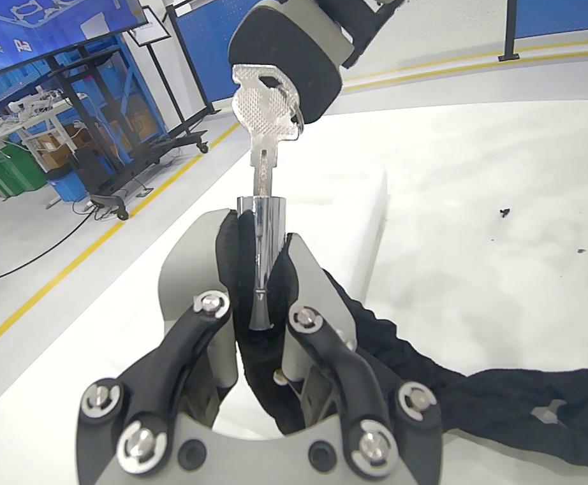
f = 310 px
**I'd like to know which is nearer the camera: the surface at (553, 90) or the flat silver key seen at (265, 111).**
flat silver key seen at (265, 111)

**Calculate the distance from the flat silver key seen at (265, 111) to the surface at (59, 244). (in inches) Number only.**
95.6

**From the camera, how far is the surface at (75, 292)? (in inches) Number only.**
56.2

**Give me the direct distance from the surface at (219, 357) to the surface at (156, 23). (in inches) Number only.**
132.9

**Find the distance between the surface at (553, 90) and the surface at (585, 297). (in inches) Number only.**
88.9

